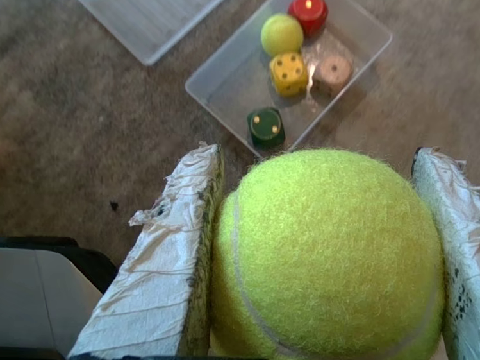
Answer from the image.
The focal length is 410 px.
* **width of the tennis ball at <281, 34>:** 6.4 cm
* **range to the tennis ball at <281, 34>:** 62.1 cm
